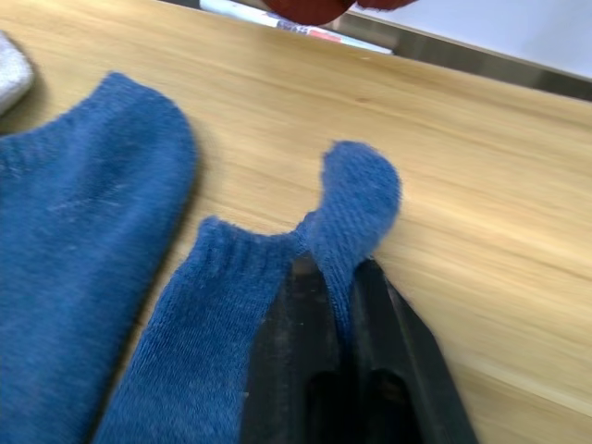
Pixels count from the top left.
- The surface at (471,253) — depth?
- 11.8 centimeters
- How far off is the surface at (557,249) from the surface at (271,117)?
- 11.3 centimeters
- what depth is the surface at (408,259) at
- 11.7 centimeters
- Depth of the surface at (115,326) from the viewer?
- 9.6 centimeters
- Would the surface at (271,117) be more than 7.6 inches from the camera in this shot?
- no
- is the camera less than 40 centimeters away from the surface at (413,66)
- yes
